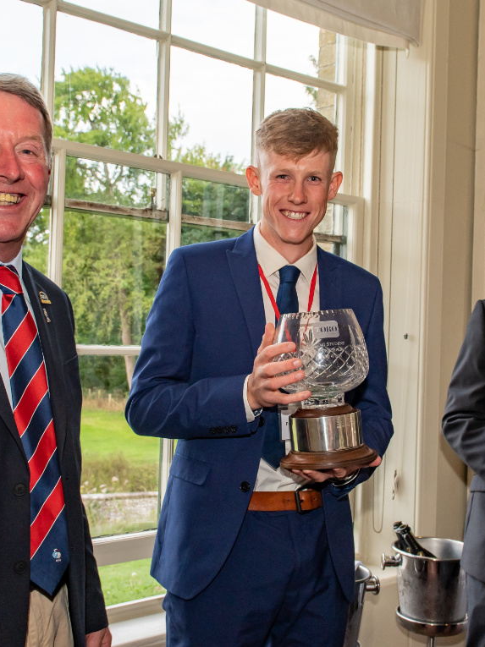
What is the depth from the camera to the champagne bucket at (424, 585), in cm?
223.2
